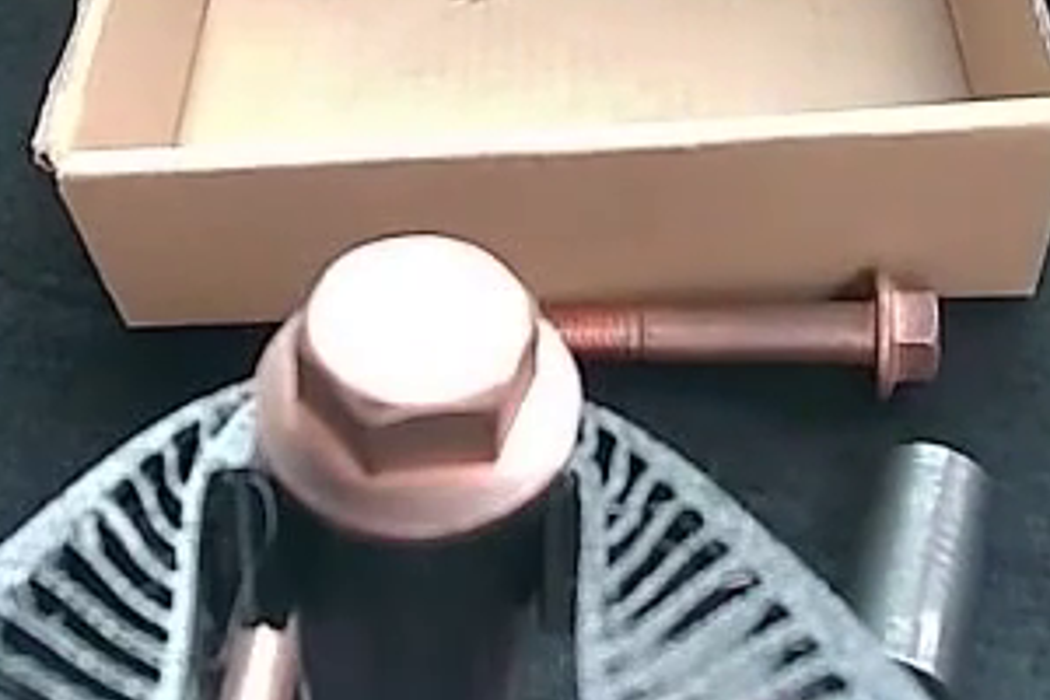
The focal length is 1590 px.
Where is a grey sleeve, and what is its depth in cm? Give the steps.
Pixel: (929, 551)
Edges: (861, 549), (977, 575)
Size in the image = √((977 − 861)² + (575 − 549)²) = 119 px
Actual size ≈ 1.6 cm
Distance = focal length × actual size ÷ size in the image = 1590 × 1.6 ÷ 119 = 21.4 cm
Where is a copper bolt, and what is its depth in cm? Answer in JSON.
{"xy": [414, 362], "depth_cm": 11.0}
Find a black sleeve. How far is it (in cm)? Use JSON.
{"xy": [390, 663], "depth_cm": 12.3}
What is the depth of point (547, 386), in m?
0.12
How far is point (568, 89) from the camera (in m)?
0.30
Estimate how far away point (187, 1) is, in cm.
31.4
